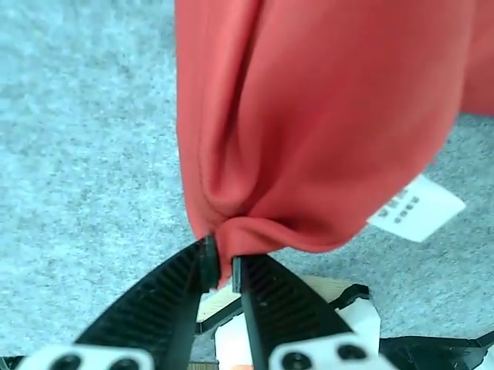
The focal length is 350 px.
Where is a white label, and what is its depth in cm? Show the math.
Location: (417, 209)
Edges: (393, 233), (444, 189)
Span in the image = √((444 − 393)² + (233 − 189)²) = 67 px
Real span ≈ 3.3 cm
Depth = focal length × real span ÷ span in the image = 350 × 3.3 ÷ 67 = 17.2 cm
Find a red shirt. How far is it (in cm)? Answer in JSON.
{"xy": [324, 116], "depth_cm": 12.0}
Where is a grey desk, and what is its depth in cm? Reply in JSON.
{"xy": [78, 154], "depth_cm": 13.3}
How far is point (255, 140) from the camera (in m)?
0.121
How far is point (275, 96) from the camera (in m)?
0.115
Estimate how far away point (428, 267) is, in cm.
20.5
